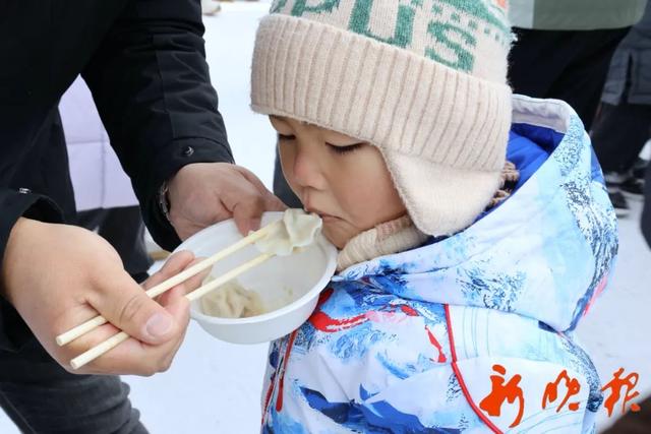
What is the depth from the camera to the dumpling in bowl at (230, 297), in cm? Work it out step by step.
Edges: (196, 304), (263, 304)
True size parallel to the image plane ≈ 8.5 cm
Size in pixels = 263 − 196 = 67 px
Focal length ≈ 650 px
Distance = focal length × true size ÷ size in pixels = 650 × 8.5 ÷ 67 = 82.5 cm
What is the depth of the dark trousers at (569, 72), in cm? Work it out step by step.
Edges: (513, 30), (629, 30)
True size parallel to the image plane ≈ 31.6 cm
Size in pixels = 629 − 513 = 116 px
Distance = focal length × true size ÷ size in pixels = 650 × 31.6 ÷ 116 = 177.1 cm
